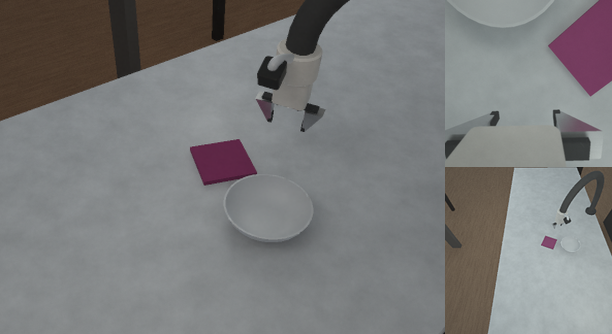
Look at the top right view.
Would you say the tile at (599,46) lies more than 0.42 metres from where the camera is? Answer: No.
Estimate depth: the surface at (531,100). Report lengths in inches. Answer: 9.0 inches.
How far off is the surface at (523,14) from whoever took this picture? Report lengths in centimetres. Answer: 17.0 centimetres.
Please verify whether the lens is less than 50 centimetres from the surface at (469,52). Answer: Yes.
